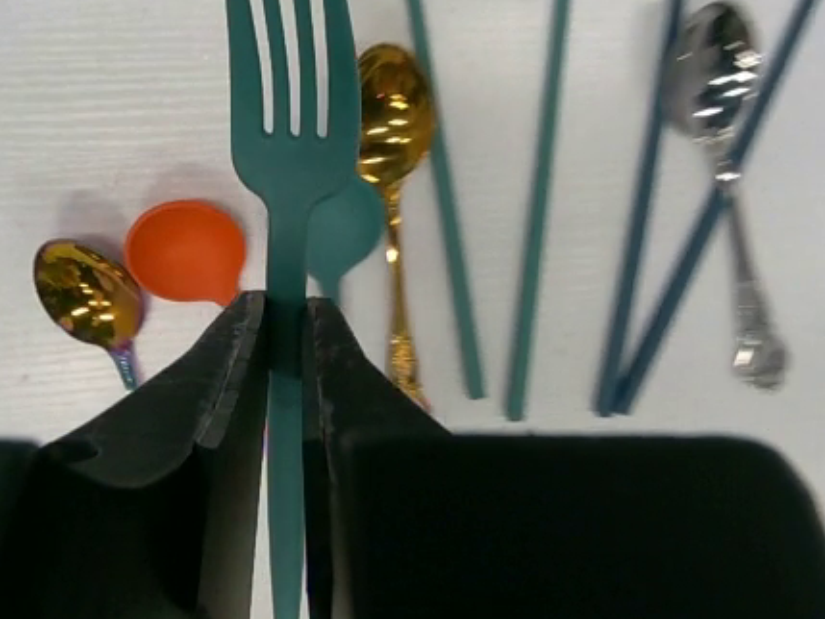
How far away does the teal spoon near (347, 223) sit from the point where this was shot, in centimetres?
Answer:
26.4 cm
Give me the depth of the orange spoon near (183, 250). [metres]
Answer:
0.258 m
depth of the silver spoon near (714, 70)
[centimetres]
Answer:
24.9 cm
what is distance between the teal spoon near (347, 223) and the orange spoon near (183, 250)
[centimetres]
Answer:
5.7 cm
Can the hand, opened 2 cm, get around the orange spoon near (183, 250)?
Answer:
no
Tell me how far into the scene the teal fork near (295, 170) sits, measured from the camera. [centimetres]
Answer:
13.1 cm
